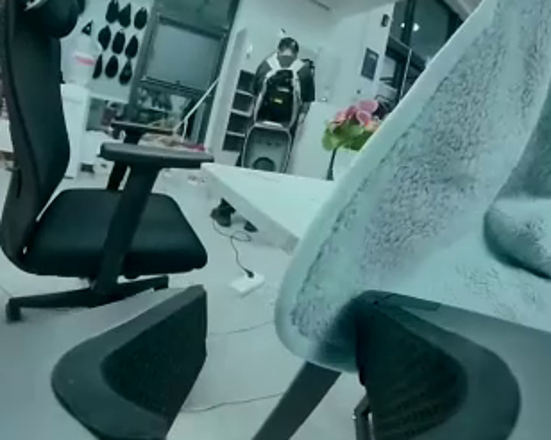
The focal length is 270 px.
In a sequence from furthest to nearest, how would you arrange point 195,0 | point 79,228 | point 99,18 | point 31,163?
1. point 195,0
2. point 99,18
3. point 79,228
4. point 31,163

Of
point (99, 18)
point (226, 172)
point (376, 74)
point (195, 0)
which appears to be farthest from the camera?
point (376, 74)

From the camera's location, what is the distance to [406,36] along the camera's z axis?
403.1cm

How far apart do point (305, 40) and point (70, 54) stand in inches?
104.86

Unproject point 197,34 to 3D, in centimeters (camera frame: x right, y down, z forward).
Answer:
(-95.4, -215.6, 265.1)

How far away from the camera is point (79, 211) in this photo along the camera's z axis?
732mm

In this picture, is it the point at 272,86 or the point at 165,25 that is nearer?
the point at 272,86

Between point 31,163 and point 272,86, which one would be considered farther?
point 272,86

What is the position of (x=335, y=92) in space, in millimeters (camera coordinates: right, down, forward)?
(836, -1739, 3376)

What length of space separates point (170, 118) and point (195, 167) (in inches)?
108.96

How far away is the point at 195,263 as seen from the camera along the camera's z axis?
750 mm

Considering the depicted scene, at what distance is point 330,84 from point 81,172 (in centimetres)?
298.8

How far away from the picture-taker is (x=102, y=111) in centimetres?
253.3

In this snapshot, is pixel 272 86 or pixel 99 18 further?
pixel 99 18

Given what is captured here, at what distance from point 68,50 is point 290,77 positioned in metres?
2.504

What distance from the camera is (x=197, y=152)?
59.2cm

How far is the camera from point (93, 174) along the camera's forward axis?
2410 mm

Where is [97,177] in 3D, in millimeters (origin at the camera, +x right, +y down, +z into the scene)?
(-1718, -343, 2325)

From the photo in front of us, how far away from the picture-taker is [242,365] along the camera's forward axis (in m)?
0.992

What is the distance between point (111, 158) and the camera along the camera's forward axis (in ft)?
1.525

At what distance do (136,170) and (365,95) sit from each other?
13.025ft

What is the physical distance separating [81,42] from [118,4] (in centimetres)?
86.4

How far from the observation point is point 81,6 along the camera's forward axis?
196.2 centimetres
